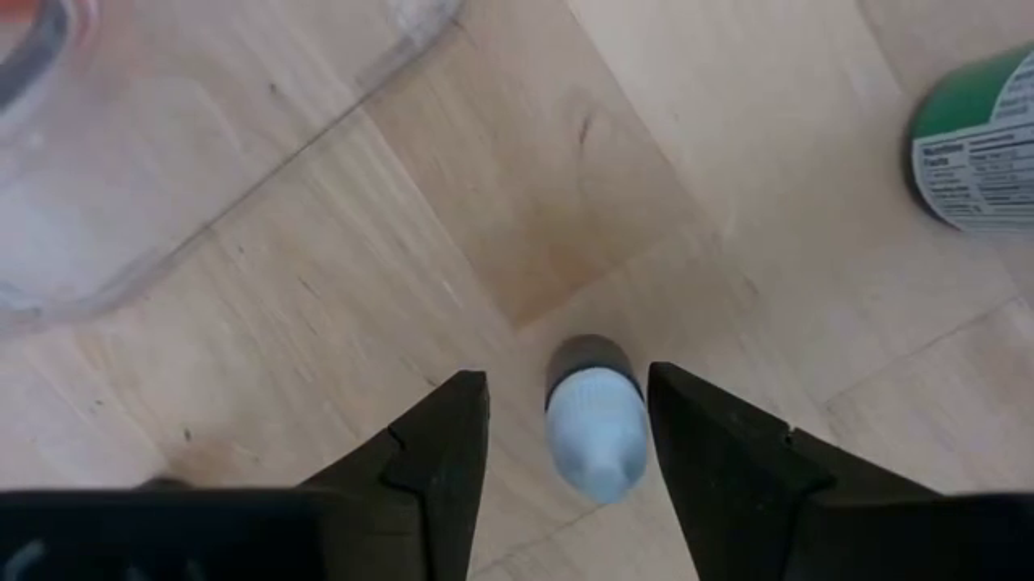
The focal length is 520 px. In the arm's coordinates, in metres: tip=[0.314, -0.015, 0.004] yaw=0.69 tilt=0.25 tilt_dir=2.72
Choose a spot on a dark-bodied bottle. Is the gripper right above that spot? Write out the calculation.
Dark-bodied bottle: pixel (595, 425)
Where the gripper would land: (569, 381)
Offset right in the image ≈ 0.005 m
Offset up in the image ≈ 0.003 m
Image right, in the arm's axes = (cos(yaw), sin(yaw)) = (cos(0.69), sin(0.69)) = (0.771, 0.637)
Image up, in the arm's axes = (-sin(yaw), cos(yaw)) = (-0.637, 0.771)
Move = offset right × image right + offset up × image up = 0.005 × (0.771, 0.637) + 0.003 × (-0.637, 0.771) = (0.002, 0.005) m
New position = tip + move = (0.314, -0.015) + (0.002, 0.005) = (0.316, -0.010) m
Length of the move = √(0.002² + 0.005²) = 0.005 m
Lined up (within 0.02 m)? 0.005 < 0.02, so yes
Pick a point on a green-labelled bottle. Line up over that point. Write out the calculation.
Green-labelled bottle: pixel (978, 137)
Where the gripper would land: (569, 381)
Offset right in the image ≈ 0.066 m
Offset up in the image ≈ 0.048 m
Image right, in the arm's axes = (cos(yaw), sin(yaw)) = (cos(0.69), sin(0.69)) = (0.771, 0.637)
Image up, in the arm's axes = (-sin(yaw), cos(yaw)) = (-0.637, 0.771)
Move = offset right × image right + offset up × image up = 0.066 × (0.771, 0.637) + 0.048 × (-0.637, 0.771) = (0.020, 0.079) m
New position = tip + move = (0.314, -0.015) + (0.020, 0.079) = (0.334, 0.064) m
Length of the move = √(0.020² + 0.079²) = 0.081 m
Already lined up (within 0.02 m)? 0.081 ≥ 0.02, so no
